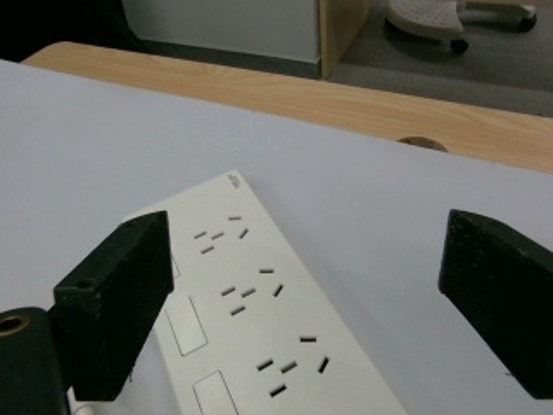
> From where the camera is, is the surface at (227, 351) the more distant one compared to the surface at (362, 324)?
(a) No
(b) Yes
a
> quick check: the surface at (477, 61) or the surface at (417, 376) closer to cam?
(a) the surface at (417, 376)
(b) the surface at (477, 61)
a
> Measure the surface at (362, 324) to the surface at (417, 376), straight line.
(a) 1.9 cm
(b) 7.0 cm
(c) 1.0 cm
(d) 3.6 cm
d
> Depth to the surface at (391, 365), please.
(a) 11.2 cm
(b) 19.0 cm
b
> quick q: the surface at (215, 35) under 200 cm from the cam?
(a) Yes
(b) No
a
